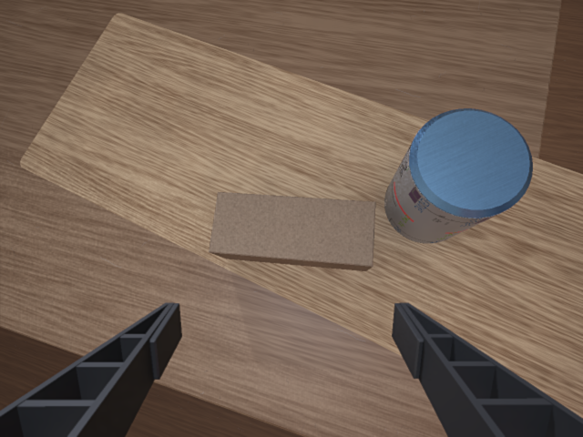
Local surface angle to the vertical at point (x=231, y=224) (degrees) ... 90°
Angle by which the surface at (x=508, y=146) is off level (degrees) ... 0°
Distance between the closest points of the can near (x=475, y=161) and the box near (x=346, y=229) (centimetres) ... 1.5 centimetres
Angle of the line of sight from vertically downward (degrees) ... 15°
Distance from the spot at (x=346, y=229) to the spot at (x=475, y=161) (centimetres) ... 10.1 centimetres
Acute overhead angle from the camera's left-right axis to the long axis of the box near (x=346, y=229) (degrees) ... 6°
